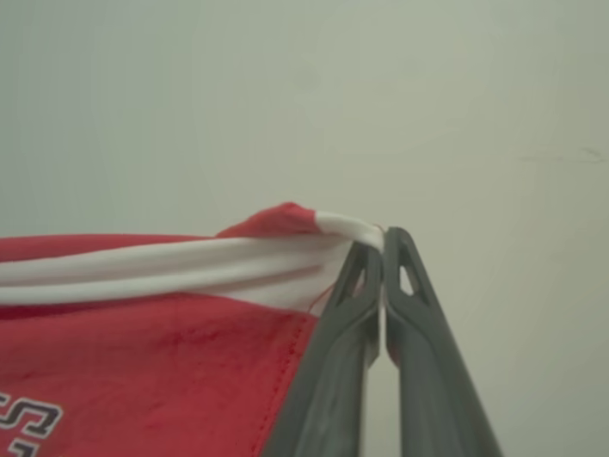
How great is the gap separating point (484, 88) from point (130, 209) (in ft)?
1.49

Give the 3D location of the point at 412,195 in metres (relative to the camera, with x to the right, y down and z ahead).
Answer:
(0.120, -0.037, 0.460)

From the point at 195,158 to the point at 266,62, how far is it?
149 mm

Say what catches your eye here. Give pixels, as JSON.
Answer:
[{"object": "shorts", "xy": [81, 361]}]

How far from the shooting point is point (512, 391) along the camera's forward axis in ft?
1.41

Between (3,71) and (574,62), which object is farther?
(3,71)

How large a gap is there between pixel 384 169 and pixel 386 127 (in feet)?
0.16

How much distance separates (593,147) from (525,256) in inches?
5.51

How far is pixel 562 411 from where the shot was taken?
1.328 ft

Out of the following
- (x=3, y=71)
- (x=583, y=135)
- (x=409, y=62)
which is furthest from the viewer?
(x=3, y=71)

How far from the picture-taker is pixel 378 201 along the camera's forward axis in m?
0.47

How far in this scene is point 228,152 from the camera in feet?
1.83

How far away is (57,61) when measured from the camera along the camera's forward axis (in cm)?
62.6

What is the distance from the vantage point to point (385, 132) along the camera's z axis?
18.82 inches

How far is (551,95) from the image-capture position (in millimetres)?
420

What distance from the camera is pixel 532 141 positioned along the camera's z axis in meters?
0.42

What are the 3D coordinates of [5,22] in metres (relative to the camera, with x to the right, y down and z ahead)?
(-0.403, -0.281, 0.658)
